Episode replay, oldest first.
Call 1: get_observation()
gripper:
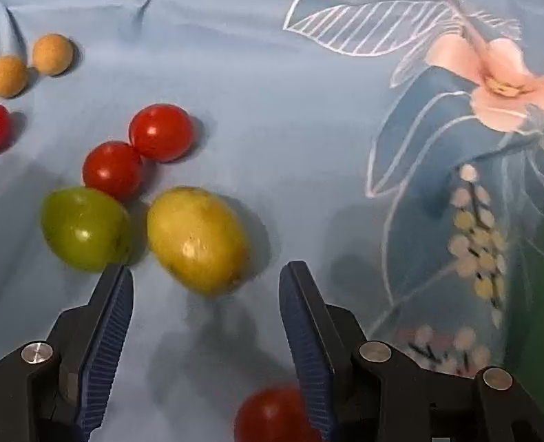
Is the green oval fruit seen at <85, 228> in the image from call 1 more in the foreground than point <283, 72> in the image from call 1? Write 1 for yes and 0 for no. 1
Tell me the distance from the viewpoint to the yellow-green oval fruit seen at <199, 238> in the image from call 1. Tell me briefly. Approximately 146 mm.
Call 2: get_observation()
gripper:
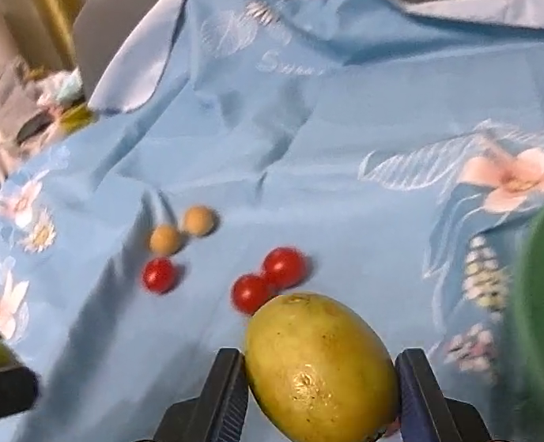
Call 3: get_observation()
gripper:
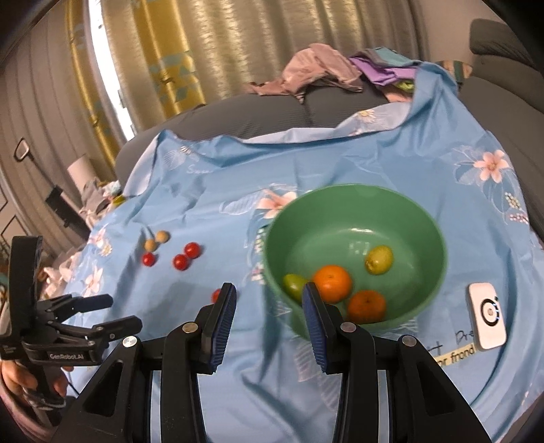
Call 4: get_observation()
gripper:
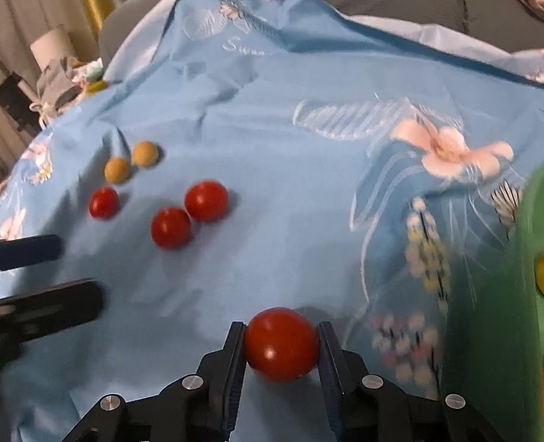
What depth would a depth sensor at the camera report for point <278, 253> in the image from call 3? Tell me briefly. 250 mm, roughly.
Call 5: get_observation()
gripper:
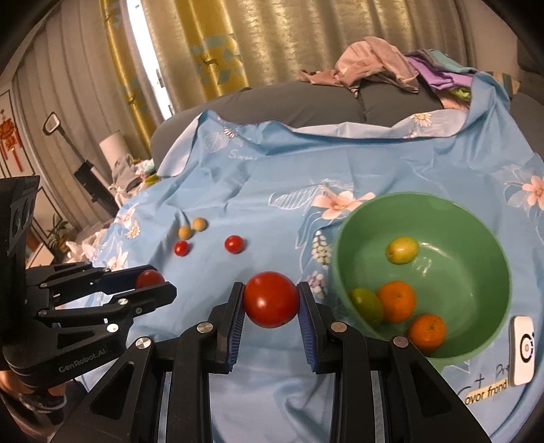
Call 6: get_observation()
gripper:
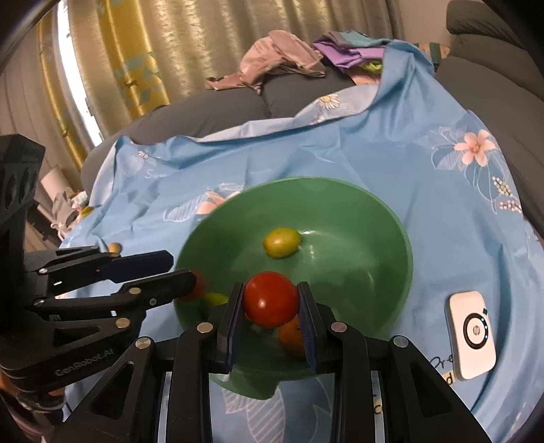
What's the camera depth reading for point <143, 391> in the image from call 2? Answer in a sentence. It's about 305 mm away.
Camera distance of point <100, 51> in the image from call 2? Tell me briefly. Estimated at 742 mm.
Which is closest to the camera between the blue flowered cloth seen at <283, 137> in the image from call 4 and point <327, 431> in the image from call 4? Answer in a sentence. I'd say point <327, 431> in the image from call 4.
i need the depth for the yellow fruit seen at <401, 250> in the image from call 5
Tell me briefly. Depth: 223 mm.
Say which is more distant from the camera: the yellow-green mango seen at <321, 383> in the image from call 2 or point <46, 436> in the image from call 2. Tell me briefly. Farther: point <46, 436> in the image from call 2
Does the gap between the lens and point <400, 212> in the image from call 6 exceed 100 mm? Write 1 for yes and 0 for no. 1
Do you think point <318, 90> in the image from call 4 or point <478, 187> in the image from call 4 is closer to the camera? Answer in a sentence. The nearer one is point <478, 187> in the image from call 4.
